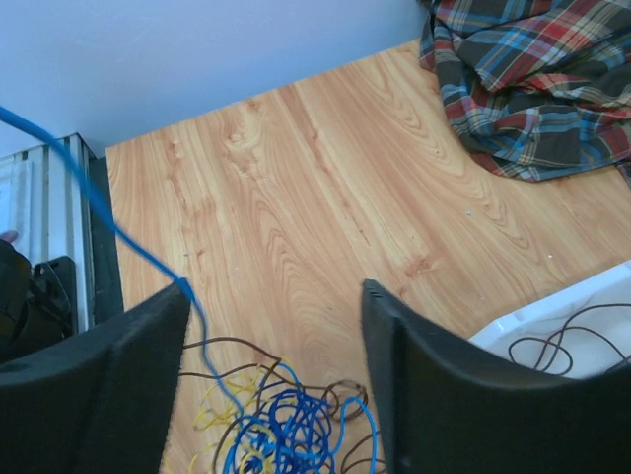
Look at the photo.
greater camera distance (the spot at [166, 371], the spot at [16, 127]): The spot at [16, 127].
greater camera distance (the spot at [86, 250], the spot at [556, 279]): The spot at [86, 250].
greater camera distance (the spot at [346, 144], the spot at [522, 202]): The spot at [346, 144].
camera-to-spot at [389, 166] distance: 0.48 meters.
Euclidean the spot at [522, 202]–the spot at [346, 144]: 0.20 meters.
estimated 3D distance, the spot at [556, 279] to the spot at [166, 371]: 0.37 meters.
